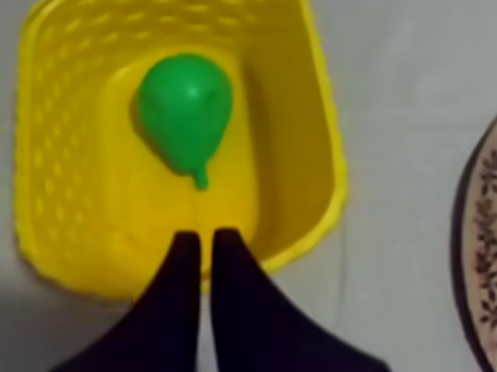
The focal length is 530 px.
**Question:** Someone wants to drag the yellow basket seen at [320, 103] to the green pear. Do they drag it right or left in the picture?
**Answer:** left

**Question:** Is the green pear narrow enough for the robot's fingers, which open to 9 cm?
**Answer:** yes

